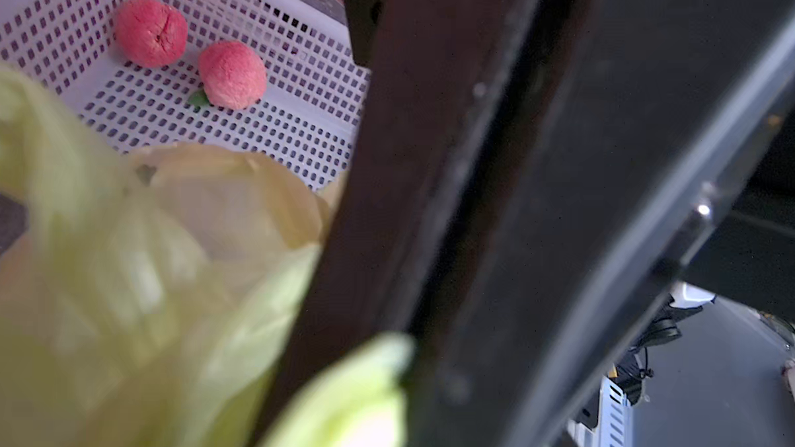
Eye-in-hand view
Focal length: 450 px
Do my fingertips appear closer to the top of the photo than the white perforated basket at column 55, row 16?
No
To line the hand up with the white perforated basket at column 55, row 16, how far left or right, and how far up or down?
Left by 285 millimeters, then up by 21 millimeters
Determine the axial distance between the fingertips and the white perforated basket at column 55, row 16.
306 millimeters
